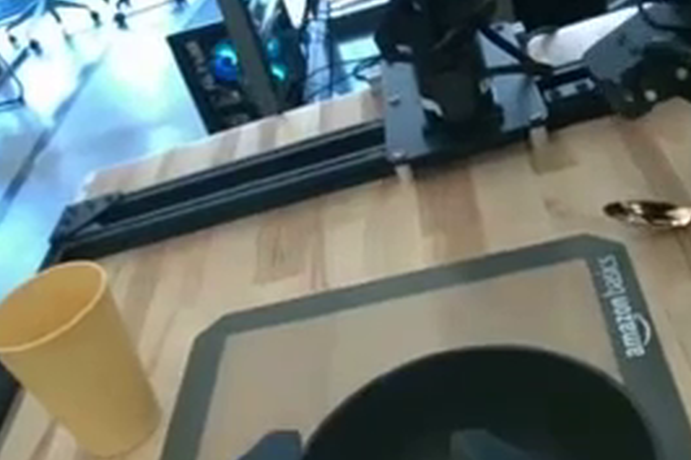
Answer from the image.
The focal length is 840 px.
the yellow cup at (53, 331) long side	12.2 centimetres
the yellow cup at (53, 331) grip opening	6.9 centimetres
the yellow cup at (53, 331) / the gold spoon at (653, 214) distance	39.0 centimetres
